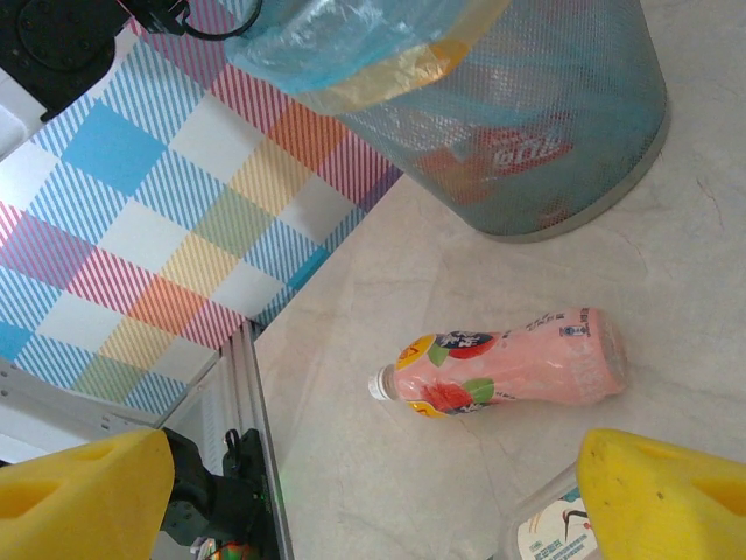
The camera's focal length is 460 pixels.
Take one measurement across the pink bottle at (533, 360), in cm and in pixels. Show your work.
Real size ~ 20.0 cm
Edge pixels: (375, 375), (624, 352)
Size in pixels = sqrt((624 - 375)**2 + (375 - 352)**2) = 250 px
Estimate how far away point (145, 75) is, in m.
0.53
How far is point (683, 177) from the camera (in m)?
0.35
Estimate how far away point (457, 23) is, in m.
0.23
